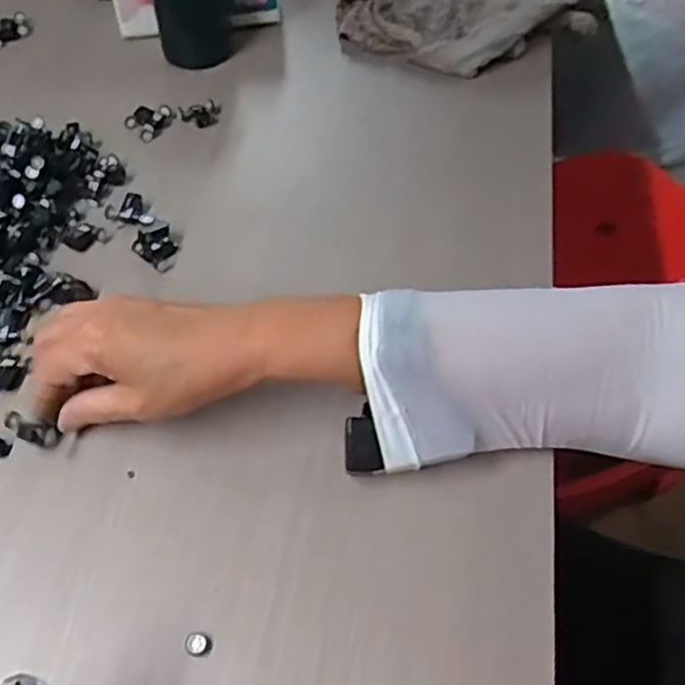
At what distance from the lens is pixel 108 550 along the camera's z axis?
37.9 centimetres

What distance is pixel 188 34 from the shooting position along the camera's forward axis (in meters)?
0.677

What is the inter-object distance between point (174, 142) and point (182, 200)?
6.2 centimetres

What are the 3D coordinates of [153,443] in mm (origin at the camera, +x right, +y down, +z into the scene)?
(-111, 59, 407)

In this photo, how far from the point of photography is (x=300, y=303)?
395 mm

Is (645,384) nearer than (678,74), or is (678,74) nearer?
(645,384)

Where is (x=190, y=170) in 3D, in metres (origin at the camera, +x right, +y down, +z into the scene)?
(-0.128, -0.144, 0.600)

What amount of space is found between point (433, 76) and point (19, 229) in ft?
1.267

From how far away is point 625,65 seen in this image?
105.1cm

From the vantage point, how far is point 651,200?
91.1 centimetres

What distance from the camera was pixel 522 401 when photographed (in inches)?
14.90

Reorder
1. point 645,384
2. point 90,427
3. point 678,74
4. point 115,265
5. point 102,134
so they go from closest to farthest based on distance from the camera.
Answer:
point 645,384, point 90,427, point 115,265, point 102,134, point 678,74

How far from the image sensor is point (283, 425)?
399 mm

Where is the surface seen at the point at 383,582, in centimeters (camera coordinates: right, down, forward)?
(2.3, 13.2, 38.3)

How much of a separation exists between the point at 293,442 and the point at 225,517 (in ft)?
0.185

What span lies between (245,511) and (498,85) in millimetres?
467

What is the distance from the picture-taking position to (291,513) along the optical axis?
390 millimetres

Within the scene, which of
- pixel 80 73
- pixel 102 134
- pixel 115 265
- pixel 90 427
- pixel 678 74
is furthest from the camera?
pixel 678 74

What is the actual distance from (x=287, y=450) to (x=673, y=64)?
94.0 cm

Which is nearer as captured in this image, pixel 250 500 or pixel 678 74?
pixel 250 500

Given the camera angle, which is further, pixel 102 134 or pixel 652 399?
pixel 102 134

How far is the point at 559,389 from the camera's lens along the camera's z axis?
37.4cm

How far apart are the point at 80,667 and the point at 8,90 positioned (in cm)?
54.4
